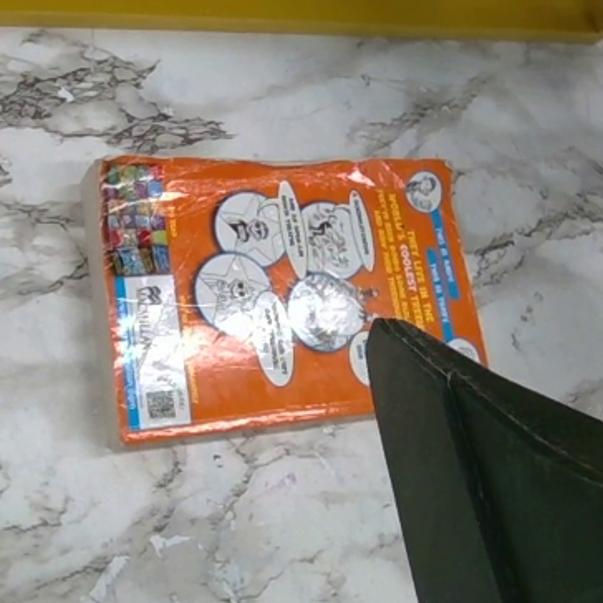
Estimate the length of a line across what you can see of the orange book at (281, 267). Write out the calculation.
Real size: about 12.6 cm
Endpoints: (268, 164), (301, 422)
Apparent size = sqrt((301 - 268)^2 + (422 - 164)^2) = 260 px
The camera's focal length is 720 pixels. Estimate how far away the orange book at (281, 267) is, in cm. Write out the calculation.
Depth = focal length * real size / apparent size = 720 * 12.6 / 260 = 34.9 cm
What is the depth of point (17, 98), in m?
0.364
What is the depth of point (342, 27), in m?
0.436
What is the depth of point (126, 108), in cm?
38.2
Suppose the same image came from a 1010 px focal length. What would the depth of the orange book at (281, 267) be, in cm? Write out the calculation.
Depth = focal length * real size / apparent size = 1010 * 12.6 / 260 = 48.9 cm
